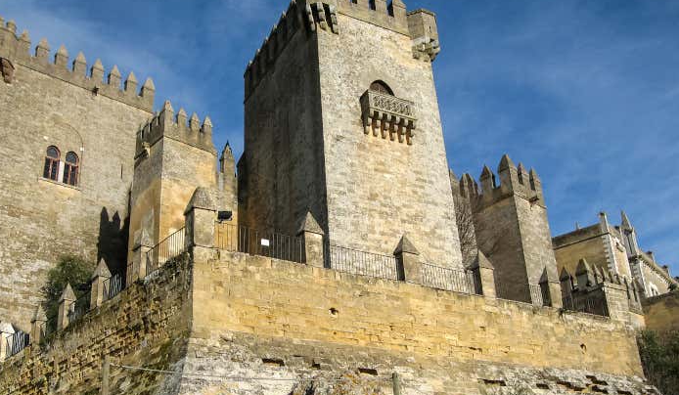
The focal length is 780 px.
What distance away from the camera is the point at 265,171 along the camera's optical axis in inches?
1026

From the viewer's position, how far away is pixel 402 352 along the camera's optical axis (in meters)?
17.9

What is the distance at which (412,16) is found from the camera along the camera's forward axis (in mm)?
27249

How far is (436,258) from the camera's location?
23.0m

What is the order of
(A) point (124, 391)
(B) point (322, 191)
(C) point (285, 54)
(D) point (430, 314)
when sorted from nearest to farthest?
1. (A) point (124, 391)
2. (D) point (430, 314)
3. (B) point (322, 191)
4. (C) point (285, 54)

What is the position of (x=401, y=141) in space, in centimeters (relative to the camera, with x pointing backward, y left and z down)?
(-2450, -195, -177)

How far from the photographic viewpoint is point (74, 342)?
18656 millimetres

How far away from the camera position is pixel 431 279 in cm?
2223

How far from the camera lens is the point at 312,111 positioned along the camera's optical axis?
23.9 metres

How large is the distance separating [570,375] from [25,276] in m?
18.4

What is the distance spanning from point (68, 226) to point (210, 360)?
16557mm

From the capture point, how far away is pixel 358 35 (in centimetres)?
2548

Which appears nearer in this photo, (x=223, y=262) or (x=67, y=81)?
(x=223, y=262)

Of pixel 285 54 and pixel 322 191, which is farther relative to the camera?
pixel 285 54

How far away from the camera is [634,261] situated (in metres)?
44.5

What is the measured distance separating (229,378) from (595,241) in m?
28.8

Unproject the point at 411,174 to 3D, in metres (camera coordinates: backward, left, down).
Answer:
(-24.08, -2.22, -0.71)

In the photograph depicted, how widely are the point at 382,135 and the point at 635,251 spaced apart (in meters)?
26.9

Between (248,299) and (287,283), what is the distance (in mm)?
1090

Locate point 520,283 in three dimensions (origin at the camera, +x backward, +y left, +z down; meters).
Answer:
(-28.43, -6.56, 3.11)

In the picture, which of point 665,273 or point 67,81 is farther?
point 665,273

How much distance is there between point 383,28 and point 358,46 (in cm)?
156

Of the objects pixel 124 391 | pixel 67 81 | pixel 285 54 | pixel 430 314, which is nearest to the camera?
pixel 124 391
